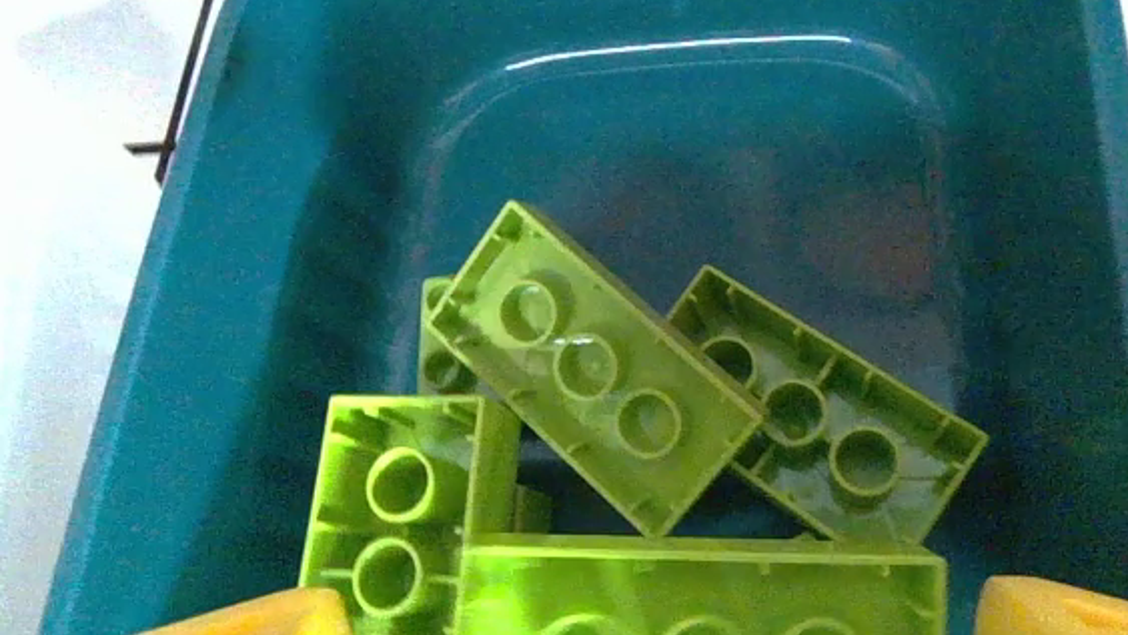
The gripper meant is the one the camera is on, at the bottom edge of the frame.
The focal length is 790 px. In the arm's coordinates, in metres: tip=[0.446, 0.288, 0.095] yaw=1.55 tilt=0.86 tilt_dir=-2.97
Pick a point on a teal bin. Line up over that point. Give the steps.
Teal bin: pixel (826, 75)
Spot straight below the gripper: (699, 631)
Error right in the picture ≈ 0.030 m
Error up in the picture ≈ 0.129 m
Picture right, in the arm's axes = (cos(yaw), sin(yaw)) = (cos(1.55), sin(1.55)) = (0.021, 1.000)
Picture up, in the arm's axes = (-sin(yaw), cos(yaw)) = (-1.000, 0.021)
Move = error right × picture right + error up × picture up = 0.030 × (0.021, 1.000) + 0.129 × (-1.000, 0.021) = (-0.128, 0.033) m
New position = tip + move = (0.446, 0.288) + (-0.128, 0.033) = (0.318, 0.321) m
Distance to move = √((-0.128)² + 0.033²) = 0.132 m
Lined up before the move (within 0.02 m)? 0.132 ≥ 0.02, so no
